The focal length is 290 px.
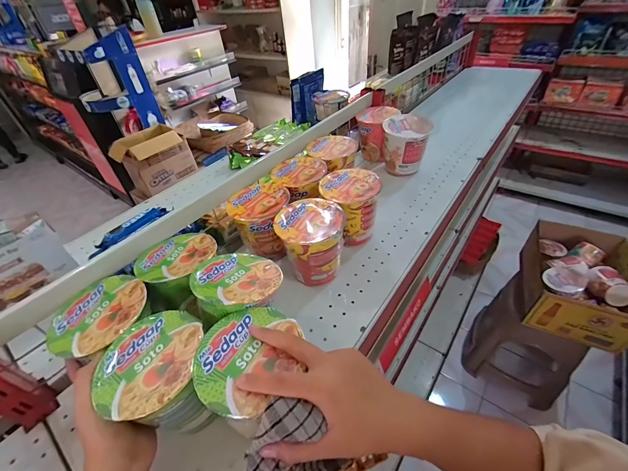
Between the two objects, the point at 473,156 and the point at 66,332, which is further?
the point at 473,156

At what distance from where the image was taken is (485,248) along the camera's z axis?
1.577 meters

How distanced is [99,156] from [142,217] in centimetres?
235.3

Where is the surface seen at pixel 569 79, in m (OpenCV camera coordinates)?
(1.409, -0.857, 1.607)

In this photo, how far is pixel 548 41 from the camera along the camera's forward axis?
1.554 metres

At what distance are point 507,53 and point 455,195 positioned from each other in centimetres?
177.0

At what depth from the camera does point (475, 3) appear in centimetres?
184.6

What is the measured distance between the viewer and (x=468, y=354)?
136.2 centimetres

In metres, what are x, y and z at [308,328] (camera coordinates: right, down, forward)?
(-0.008, 0.136, 0.425)

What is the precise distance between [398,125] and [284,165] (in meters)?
0.276

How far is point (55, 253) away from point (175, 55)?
7.338 ft

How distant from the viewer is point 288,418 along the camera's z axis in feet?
0.763

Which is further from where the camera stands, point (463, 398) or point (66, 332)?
point (463, 398)

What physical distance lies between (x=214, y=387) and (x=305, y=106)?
0.831 m

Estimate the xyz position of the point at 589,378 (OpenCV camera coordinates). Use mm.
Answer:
(1200, 623, 1272)

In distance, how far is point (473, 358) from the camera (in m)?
1.353

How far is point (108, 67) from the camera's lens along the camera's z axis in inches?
75.75

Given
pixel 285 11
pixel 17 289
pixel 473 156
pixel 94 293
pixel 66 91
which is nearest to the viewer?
pixel 94 293

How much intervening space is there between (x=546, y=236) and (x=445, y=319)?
553 millimetres

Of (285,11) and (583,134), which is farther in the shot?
(285,11)

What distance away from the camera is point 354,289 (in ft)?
1.546

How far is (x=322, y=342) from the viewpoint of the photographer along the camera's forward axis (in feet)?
1.342

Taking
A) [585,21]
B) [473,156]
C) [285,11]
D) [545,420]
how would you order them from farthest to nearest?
[285,11] > [585,21] > [545,420] > [473,156]
